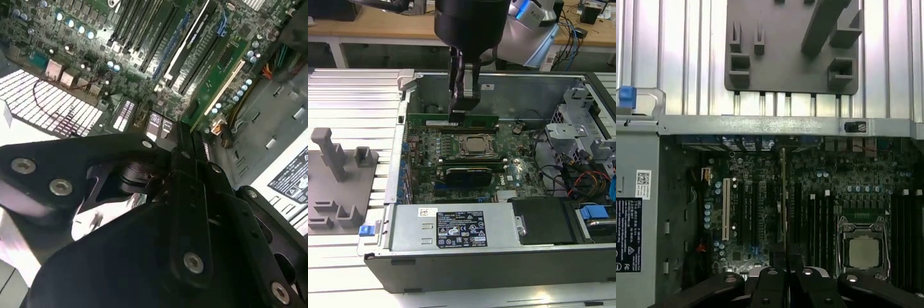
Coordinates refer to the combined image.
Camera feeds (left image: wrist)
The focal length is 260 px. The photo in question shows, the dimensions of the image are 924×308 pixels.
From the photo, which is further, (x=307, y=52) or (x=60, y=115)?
(x=60, y=115)

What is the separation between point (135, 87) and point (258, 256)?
315 mm

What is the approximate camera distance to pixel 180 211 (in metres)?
0.078

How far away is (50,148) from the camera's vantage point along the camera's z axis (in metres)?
0.085

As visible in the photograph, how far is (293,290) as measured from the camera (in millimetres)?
66

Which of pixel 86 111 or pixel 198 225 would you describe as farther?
pixel 86 111

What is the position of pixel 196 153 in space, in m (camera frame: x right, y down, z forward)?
(0.023, -0.001, 0.135)

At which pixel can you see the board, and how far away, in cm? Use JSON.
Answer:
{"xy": [92, 38], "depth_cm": 32.1}

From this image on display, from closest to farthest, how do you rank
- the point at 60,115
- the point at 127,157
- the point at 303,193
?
the point at 127,157
the point at 303,193
the point at 60,115

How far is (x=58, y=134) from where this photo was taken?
250 mm

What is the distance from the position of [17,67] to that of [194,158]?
293mm

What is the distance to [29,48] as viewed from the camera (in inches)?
13.37

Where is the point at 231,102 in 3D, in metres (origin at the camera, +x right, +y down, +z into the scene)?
(0.108, -0.073, 0.352)

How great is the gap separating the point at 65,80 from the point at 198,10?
0.186 metres

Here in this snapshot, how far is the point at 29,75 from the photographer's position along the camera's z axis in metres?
0.319

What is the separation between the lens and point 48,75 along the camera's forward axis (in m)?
0.330

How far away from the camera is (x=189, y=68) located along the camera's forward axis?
335 mm

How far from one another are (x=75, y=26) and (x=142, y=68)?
9.7 centimetres
